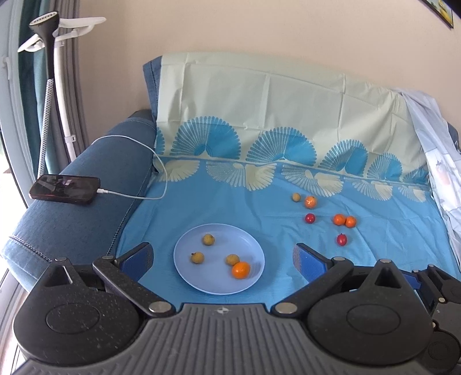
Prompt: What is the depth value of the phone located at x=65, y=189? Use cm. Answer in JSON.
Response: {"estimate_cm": 34.0}

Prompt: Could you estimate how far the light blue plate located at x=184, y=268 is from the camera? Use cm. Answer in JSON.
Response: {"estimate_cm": 42.0}

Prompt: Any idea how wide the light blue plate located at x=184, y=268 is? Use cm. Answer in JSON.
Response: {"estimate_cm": 19.5}

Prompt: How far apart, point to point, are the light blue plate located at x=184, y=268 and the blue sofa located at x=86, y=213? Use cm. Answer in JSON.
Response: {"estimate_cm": 22.5}

